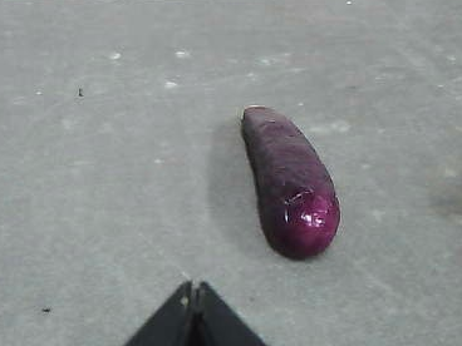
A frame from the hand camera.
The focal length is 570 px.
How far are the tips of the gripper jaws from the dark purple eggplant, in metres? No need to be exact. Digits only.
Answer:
0.18
